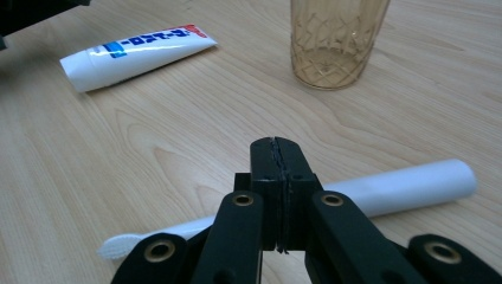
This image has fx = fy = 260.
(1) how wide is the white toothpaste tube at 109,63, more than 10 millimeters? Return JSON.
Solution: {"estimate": true}
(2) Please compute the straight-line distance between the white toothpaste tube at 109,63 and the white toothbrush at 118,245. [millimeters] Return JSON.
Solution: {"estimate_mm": 176}
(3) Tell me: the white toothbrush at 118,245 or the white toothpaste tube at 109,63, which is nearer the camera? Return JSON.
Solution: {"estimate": "white toothbrush"}
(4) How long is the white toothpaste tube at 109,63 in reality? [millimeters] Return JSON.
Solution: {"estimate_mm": 143}
